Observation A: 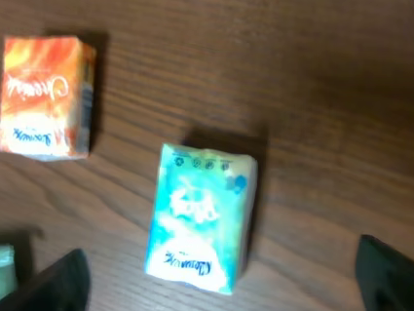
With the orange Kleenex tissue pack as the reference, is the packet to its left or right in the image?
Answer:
right
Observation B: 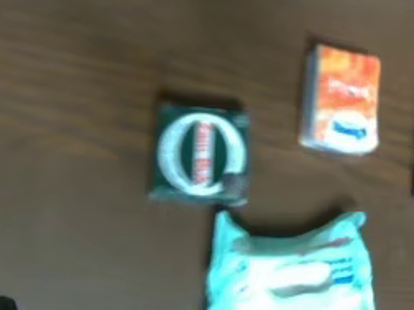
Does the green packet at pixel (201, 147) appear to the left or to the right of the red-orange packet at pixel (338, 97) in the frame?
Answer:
left
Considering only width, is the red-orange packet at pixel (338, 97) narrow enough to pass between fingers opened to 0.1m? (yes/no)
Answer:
yes
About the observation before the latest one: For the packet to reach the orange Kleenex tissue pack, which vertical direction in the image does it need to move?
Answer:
up
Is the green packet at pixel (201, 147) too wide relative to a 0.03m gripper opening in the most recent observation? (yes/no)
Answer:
yes
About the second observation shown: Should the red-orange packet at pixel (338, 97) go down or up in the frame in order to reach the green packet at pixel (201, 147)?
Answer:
down
